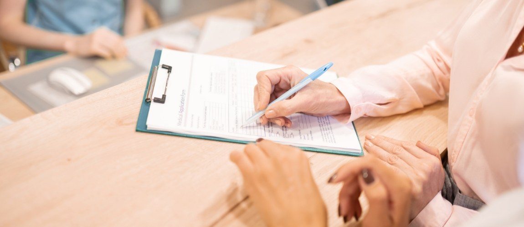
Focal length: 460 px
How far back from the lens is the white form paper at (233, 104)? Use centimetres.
It's roughly 62.0 centimetres from the lens.

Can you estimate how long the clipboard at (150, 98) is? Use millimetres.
Around 293 millimetres long.

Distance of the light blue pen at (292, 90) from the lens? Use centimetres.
It's about 59.7 centimetres away.

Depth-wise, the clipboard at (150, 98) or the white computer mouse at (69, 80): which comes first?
I'd say the clipboard.

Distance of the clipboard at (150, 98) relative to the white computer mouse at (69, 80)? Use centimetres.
Approximately 30.9 centimetres.

